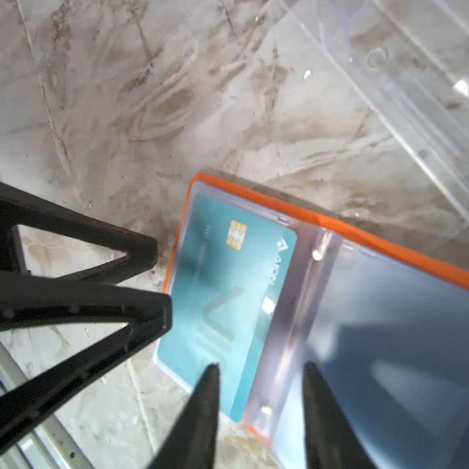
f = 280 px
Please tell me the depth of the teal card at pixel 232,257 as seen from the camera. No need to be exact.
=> Depth: 12 centimeters.
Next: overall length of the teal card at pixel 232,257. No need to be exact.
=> I make the teal card at pixel 232,257 about 9 centimeters.
